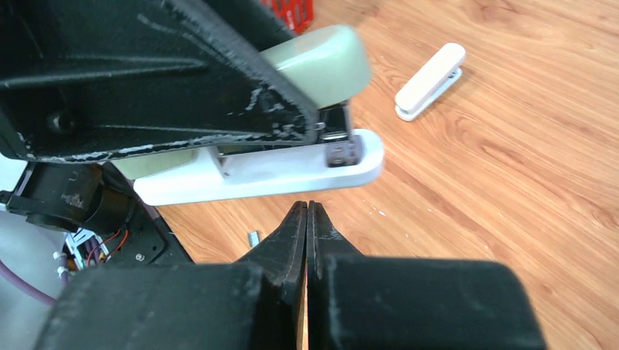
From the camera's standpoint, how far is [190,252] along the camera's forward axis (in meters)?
0.414

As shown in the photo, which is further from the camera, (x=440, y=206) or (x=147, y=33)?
(x=440, y=206)

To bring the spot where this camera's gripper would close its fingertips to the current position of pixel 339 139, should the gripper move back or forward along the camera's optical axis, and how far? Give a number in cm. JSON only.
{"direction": "back", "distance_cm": 4.1}

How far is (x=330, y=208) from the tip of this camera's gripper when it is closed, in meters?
0.248

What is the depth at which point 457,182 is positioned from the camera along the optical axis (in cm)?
37.0

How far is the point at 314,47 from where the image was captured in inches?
3.49

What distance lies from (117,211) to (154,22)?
0.419 meters

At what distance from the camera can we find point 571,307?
0.297 metres

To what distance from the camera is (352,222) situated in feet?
1.248

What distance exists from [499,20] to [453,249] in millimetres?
343

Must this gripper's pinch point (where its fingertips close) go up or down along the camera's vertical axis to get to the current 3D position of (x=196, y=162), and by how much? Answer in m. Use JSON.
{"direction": "up", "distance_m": 0.022}

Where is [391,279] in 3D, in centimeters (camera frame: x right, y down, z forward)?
(0.9, 1.1, 3.3)

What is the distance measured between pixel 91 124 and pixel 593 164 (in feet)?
1.498

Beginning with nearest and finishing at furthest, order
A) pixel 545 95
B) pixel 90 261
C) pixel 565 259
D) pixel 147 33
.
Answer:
pixel 147 33
pixel 565 259
pixel 545 95
pixel 90 261

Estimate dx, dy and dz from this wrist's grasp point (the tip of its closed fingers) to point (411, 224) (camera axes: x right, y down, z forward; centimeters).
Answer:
(12.8, 4.2, 21.4)

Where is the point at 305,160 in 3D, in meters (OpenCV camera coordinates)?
(0.000, -0.005, 0.117)

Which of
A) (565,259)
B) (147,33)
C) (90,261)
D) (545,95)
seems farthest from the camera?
(90,261)

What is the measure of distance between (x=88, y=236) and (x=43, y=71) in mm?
475

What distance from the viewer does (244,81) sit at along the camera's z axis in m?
0.083

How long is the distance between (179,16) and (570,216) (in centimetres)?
40.9

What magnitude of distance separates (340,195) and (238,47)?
1.082ft

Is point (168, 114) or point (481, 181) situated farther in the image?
point (481, 181)

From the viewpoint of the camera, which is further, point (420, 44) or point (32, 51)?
point (420, 44)

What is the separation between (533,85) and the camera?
0.396 m

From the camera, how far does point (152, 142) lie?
9.2 cm

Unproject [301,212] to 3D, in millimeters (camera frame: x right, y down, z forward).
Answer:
(-2, 16, 129)

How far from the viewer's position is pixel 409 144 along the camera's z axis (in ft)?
1.323
